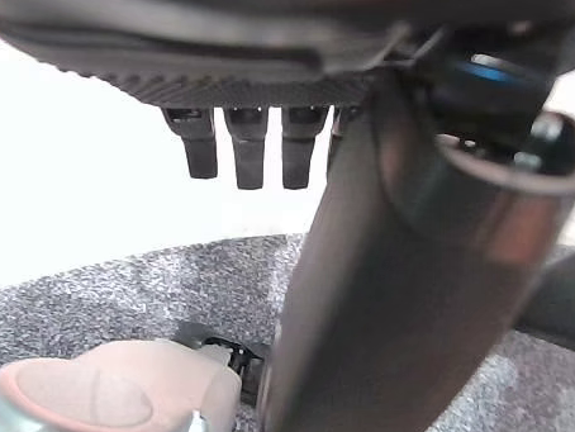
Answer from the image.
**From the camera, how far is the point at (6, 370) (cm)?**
17.2 centimetres

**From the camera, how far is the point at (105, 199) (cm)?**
49.8 centimetres

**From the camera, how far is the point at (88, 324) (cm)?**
46.6 centimetres

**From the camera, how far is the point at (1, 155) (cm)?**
49.4 centimetres

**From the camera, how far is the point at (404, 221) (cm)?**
5.1 centimetres

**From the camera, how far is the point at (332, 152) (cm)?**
17.4 centimetres

